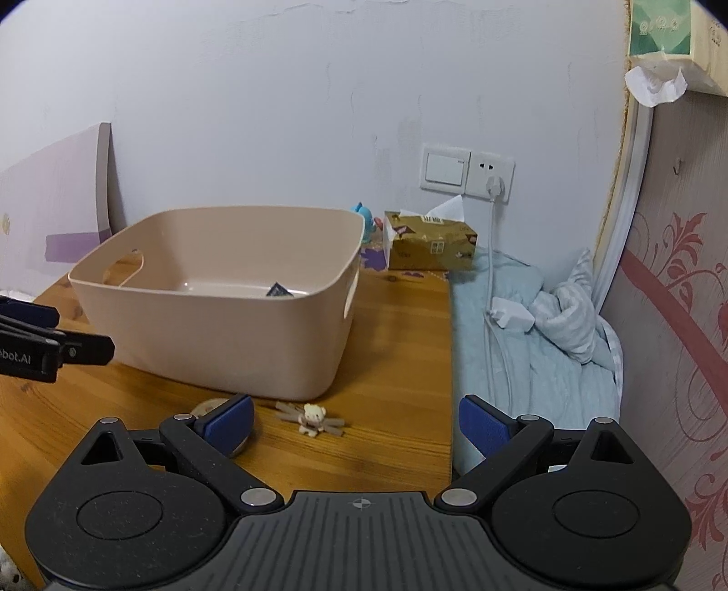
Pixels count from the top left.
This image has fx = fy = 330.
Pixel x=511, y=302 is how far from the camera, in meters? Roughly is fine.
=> Approx. 0.50 meters
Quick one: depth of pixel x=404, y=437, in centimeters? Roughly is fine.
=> Approx. 27 centimeters
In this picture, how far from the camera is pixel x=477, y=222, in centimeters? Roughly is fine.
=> Approx. 61 centimeters
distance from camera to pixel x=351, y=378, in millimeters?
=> Approx. 326 millimeters
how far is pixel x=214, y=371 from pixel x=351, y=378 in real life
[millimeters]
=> Approx. 130 millimeters
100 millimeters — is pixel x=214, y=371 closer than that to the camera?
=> Nope
